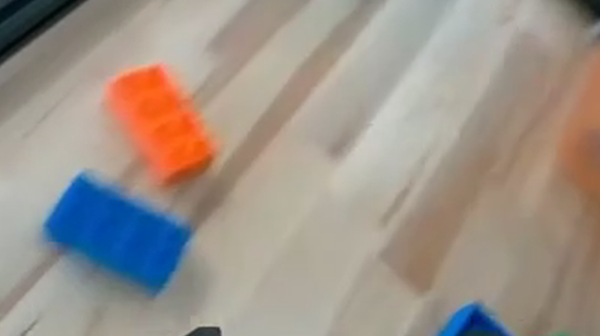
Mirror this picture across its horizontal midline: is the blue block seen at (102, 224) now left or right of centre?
Left
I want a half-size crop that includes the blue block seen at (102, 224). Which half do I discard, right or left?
Right
